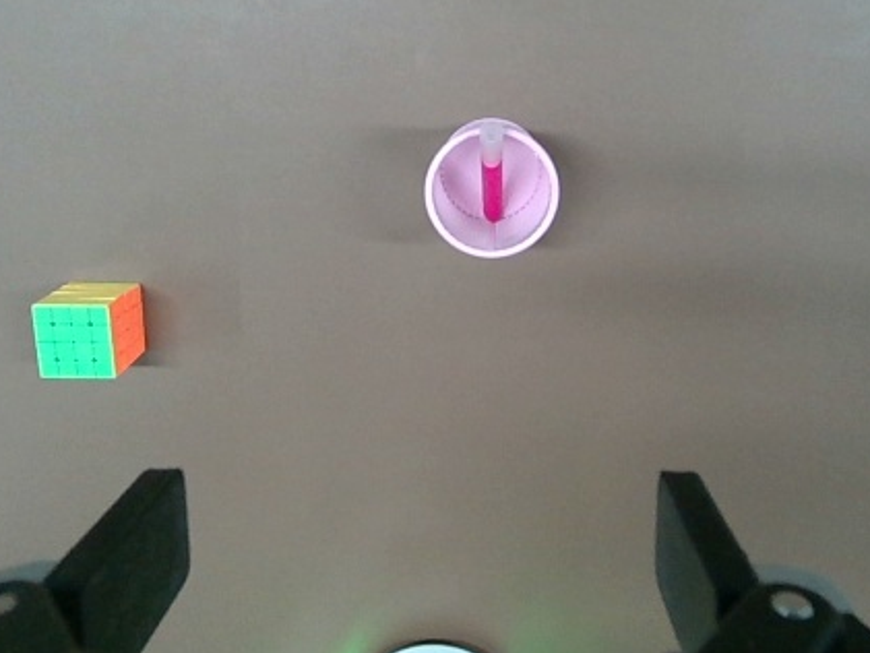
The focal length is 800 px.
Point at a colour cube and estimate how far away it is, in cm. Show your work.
Position in the image: (87, 323)
Endpoints: (85, 284), (92, 377)
Apparent size = √((92 - 85)² + (377 - 284)²) = 93 px
Physical size ≈ 7.5 cm
Distance from the camera = focal length × physical size / apparent size = 800 × 7.5 / 93 = 64.5 cm
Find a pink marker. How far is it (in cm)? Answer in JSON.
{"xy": [492, 133], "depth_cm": 53.7}
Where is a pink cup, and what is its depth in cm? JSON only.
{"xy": [519, 232], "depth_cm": 57.3}
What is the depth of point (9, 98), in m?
0.627
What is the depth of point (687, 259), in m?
0.650
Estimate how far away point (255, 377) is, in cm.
67.5
